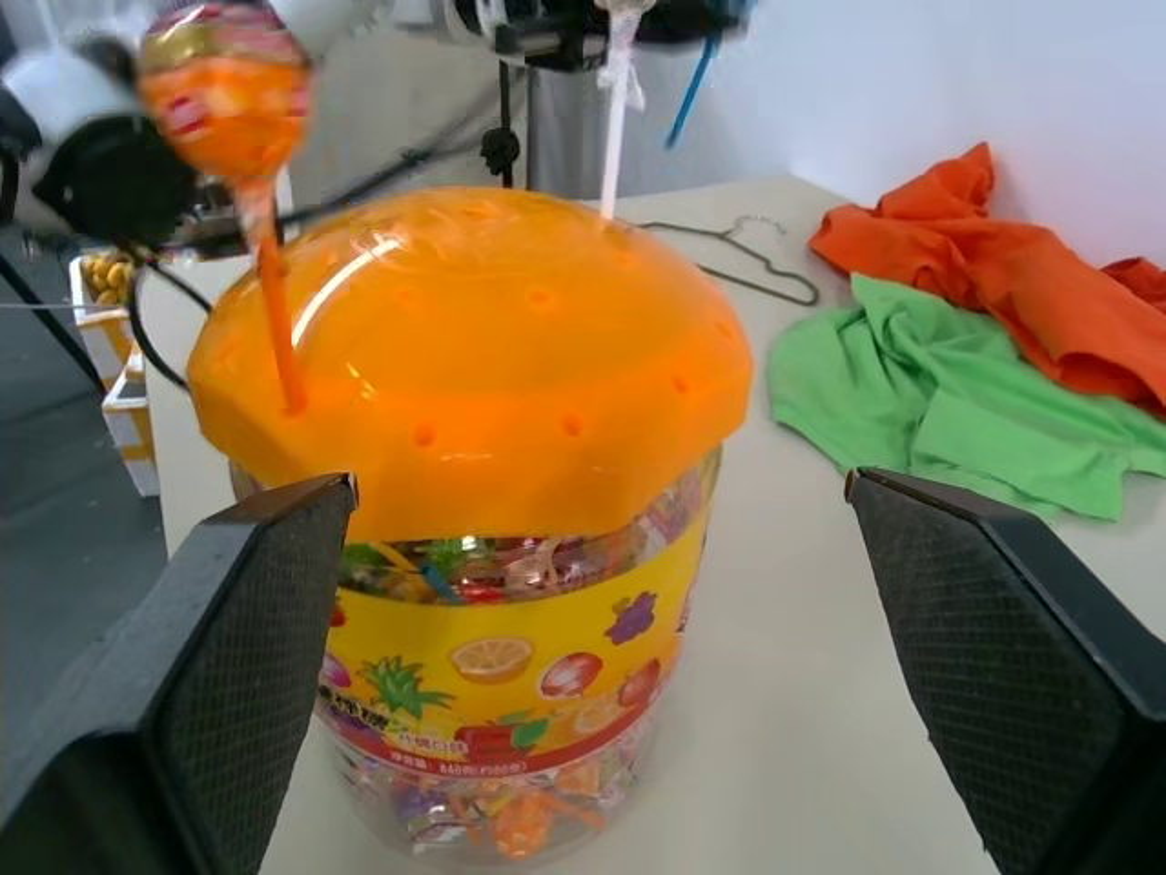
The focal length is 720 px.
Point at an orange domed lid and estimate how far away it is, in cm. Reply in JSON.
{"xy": [520, 365], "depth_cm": 15.4}
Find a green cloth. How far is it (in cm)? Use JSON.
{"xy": [908, 383], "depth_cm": 52.5}
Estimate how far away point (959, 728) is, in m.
0.075
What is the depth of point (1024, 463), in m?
0.445
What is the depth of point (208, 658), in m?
0.061
